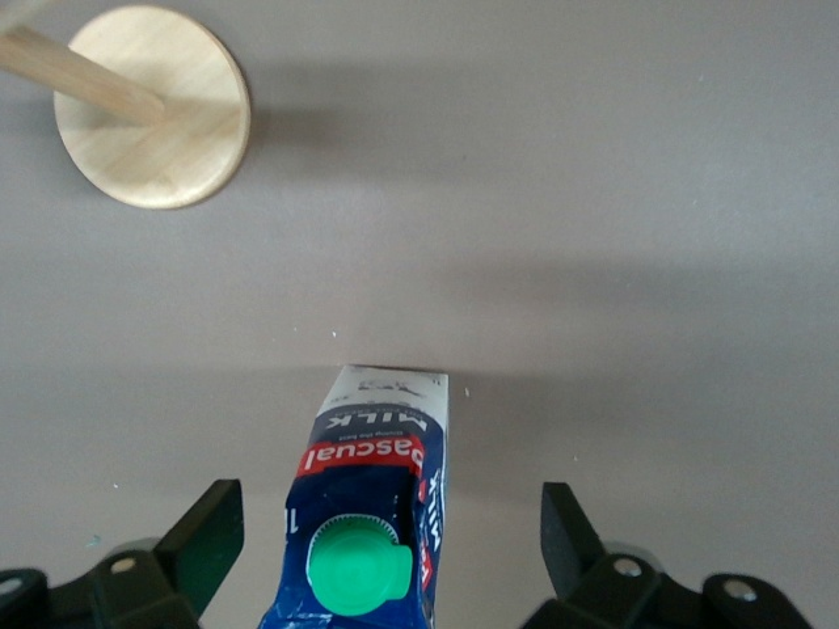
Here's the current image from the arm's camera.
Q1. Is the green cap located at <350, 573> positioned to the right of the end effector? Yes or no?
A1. No.

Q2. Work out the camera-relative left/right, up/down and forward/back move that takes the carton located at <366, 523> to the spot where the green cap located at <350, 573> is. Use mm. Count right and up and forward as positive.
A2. -5, -16, -3

